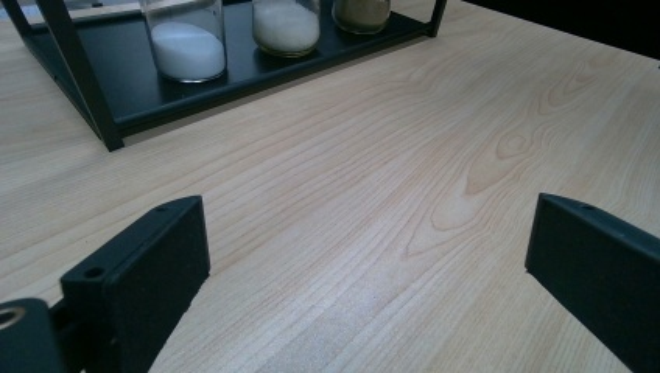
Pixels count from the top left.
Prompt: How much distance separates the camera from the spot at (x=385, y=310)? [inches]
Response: 6.5in

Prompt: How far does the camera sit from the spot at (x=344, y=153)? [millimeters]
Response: 258mm

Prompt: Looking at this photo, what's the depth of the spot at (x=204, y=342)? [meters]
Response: 0.145m

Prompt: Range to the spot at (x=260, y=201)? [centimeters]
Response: 21.3cm

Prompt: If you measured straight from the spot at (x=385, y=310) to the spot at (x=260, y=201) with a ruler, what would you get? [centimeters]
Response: 10.0cm

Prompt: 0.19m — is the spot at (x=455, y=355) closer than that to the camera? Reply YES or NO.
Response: YES

